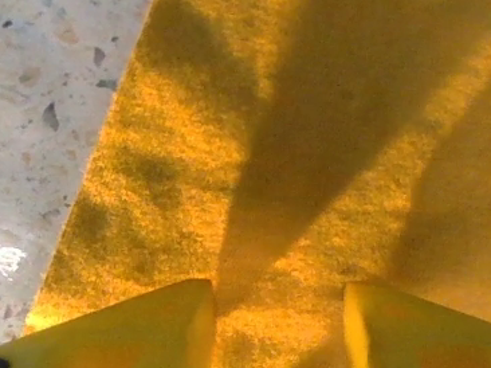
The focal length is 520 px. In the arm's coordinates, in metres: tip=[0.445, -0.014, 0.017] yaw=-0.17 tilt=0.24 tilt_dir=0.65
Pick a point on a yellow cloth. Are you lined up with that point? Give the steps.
Yellow cloth: pixel (415, 67)
Spot straight below the gripper: (275, 299)
Error right in the image ≈ 0.022 m
Error up in the image ≈ 0.042 m
Image right, in the arm's axes = (cos(yaw), sin(yaw)) = (cos(-0.17), sin(-0.17)) = (0.986, -0.169)
Image up, in the arm's axes = (-sin(yaw), cos(yaw)) = (0.169, 0.986)
Move = error right × image right + error up × image up = 0.022 × (0.986, -0.169) + 0.042 × (0.169, 0.986) = (0.029, 0.038) m
Goal = tip + move = (0.445, -0.014) + (0.029, 0.038) = (0.474, 0.024) m
Length of the move = √(0.029² + 0.038²) = 0.048 m
Lined up (within 0.02 m)? 0.048 ≥ 0.02, so no
